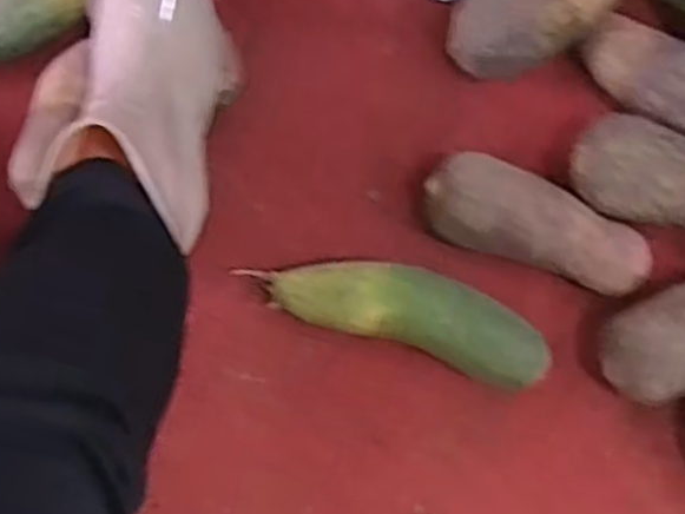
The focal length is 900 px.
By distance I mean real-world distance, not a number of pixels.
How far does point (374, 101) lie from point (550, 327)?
244 mm

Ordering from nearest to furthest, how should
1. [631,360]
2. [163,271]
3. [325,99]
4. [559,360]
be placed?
[163,271]
[631,360]
[559,360]
[325,99]

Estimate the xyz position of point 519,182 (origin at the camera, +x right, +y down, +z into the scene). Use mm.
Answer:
(129, -55, 667)

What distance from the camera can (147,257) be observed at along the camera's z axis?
0.493 metres

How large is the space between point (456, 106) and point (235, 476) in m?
0.360

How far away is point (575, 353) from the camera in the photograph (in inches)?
26.94

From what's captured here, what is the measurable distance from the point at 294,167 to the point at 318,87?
83 mm

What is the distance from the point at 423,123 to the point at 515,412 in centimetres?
25.6

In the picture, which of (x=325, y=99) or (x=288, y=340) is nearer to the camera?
(x=288, y=340)

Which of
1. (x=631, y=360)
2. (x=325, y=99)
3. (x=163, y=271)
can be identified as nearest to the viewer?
(x=163, y=271)

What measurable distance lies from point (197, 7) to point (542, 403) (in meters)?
0.387

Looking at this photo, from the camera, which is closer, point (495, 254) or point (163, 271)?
point (163, 271)

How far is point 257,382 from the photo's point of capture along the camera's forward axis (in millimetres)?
665

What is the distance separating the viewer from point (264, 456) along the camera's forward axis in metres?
0.652

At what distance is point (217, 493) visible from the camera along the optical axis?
0.638m

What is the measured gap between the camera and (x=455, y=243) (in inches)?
27.06

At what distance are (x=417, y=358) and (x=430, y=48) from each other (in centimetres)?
28.5

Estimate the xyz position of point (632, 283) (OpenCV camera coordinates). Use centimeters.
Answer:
(21.0, 1.9, 66.6)

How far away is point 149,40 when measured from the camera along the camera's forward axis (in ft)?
2.092

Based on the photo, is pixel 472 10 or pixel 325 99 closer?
pixel 472 10

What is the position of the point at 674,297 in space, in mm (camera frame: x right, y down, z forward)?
(238, 29, 659)

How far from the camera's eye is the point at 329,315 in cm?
65.5

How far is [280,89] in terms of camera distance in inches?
30.13
